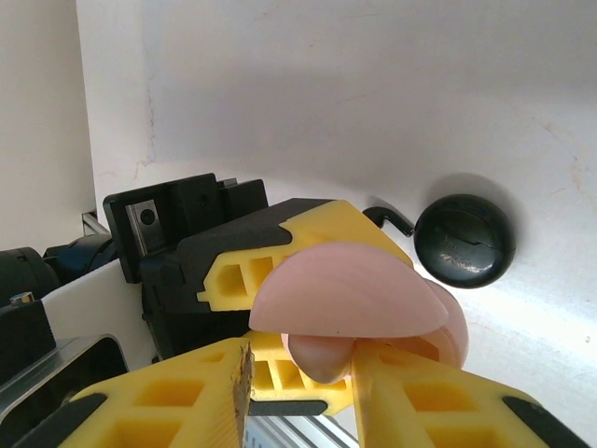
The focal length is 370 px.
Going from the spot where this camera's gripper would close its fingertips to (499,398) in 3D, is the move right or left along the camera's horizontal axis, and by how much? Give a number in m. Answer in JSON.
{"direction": "right", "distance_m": 0.033}

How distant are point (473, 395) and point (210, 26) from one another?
1.085 feet

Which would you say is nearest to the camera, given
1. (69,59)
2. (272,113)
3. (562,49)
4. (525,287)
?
(562,49)

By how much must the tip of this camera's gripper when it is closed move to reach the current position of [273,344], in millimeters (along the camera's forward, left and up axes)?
(25, 9, -6)

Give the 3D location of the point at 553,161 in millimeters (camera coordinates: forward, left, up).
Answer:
(164, -117, 28)

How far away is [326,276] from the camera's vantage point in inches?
3.04

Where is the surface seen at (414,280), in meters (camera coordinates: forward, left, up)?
(0.076, -0.025, -0.012)

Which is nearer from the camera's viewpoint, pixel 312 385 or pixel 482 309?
pixel 312 385

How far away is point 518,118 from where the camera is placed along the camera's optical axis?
0.170 metres

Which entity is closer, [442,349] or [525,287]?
[442,349]

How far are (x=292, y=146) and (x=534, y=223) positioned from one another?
0.533ft

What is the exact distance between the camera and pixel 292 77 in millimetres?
258

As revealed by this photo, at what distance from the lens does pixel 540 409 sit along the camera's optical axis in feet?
0.194

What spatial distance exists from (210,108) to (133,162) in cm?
18.6

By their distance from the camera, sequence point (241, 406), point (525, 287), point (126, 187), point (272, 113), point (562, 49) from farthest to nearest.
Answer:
point (126, 187) → point (272, 113) → point (525, 287) → point (562, 49) → point (241, 406)

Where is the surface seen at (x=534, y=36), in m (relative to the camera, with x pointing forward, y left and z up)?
(0.160, -0.106, 0.082)

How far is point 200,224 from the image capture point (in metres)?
0.149

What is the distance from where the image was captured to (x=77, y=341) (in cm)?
10.7

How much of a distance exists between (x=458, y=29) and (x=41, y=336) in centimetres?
21.4

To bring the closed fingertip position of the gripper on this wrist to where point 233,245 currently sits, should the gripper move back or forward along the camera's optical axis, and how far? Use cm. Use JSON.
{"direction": "forward", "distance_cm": 1.8}

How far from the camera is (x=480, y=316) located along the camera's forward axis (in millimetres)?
202

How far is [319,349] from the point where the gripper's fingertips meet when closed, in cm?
1.0

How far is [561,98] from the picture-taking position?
0.158 meters

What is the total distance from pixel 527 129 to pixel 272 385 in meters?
0.159

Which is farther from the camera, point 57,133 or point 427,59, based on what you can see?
point 57,133

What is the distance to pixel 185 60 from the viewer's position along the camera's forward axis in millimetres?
342

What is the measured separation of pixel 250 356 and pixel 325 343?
0.021m
